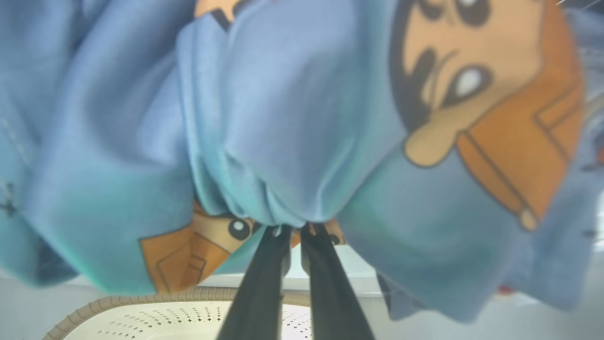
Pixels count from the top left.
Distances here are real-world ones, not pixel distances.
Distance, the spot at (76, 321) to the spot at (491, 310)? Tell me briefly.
Looks like 62.1 cm.
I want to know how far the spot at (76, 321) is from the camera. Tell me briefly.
It's about 16.9 cm away.
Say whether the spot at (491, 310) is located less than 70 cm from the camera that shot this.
yes
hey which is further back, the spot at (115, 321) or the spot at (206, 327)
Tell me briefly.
The spot at (206, 327) is further away.
